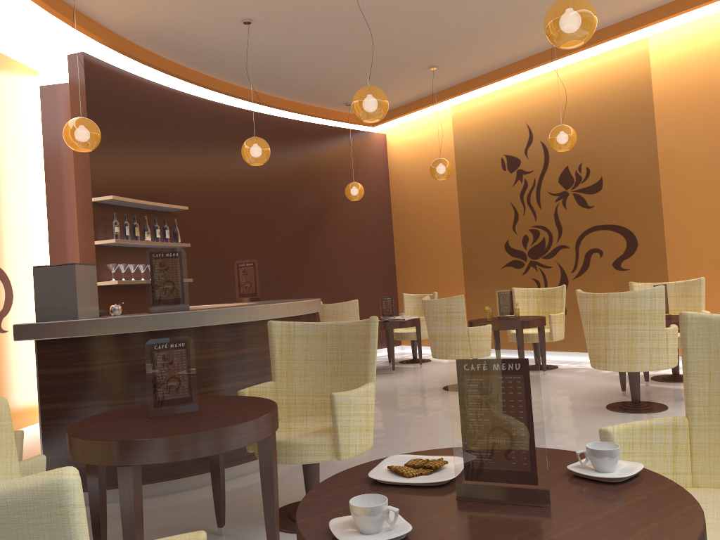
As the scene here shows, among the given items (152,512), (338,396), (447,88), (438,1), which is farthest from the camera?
(447,88)

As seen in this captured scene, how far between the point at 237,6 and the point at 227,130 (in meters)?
2.60

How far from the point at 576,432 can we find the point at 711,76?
4640 mm

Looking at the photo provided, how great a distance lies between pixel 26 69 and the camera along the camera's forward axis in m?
6.70

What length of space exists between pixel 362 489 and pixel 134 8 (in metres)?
5.83

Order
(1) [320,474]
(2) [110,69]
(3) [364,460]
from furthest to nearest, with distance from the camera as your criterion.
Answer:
(2) [110,69] → (3) [364,460] → (1) [320,474]

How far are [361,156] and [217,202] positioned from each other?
10.1ft

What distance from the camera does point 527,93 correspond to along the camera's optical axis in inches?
341

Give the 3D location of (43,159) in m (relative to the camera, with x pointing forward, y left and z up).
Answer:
(6.86, 3.49, 1.21)

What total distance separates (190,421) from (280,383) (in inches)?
40.8

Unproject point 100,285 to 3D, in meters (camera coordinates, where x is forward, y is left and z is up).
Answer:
(6.37, 2.65, -0.15)

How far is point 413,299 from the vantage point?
9.63 m

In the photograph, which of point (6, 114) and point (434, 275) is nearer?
point (6, 114)

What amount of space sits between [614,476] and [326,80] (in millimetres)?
7745

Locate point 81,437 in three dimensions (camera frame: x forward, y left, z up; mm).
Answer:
(2374, 1062, -639)

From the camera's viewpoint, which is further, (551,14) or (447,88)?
(447,88)

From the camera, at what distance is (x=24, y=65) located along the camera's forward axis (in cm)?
668

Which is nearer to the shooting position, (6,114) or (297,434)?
(297,434)

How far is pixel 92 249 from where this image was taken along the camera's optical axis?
6.40m

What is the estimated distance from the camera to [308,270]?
9553 millimetres

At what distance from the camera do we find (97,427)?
2542mm

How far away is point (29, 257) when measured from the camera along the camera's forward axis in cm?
653

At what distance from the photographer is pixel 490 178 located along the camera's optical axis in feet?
30.3
